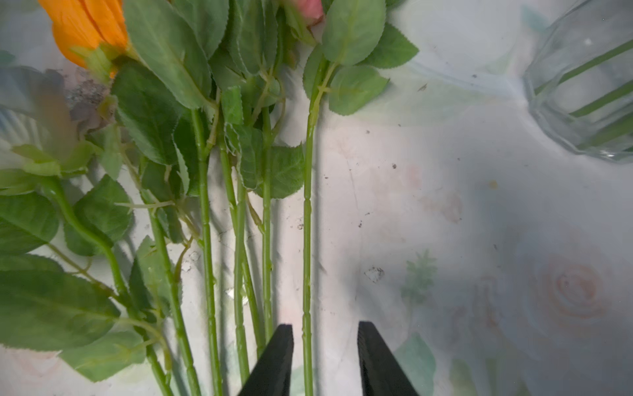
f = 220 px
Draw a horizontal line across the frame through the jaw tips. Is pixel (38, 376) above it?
No.
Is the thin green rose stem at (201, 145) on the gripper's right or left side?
Going by the photo, left.
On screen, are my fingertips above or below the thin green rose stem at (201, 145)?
The fingertips appear below the thin green rose stem at (201, 145) in the image.
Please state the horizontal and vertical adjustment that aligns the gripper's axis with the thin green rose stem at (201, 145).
Go 2.9 in left and 2.3 in up.
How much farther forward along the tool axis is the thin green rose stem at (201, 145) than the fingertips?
3.0 in more.
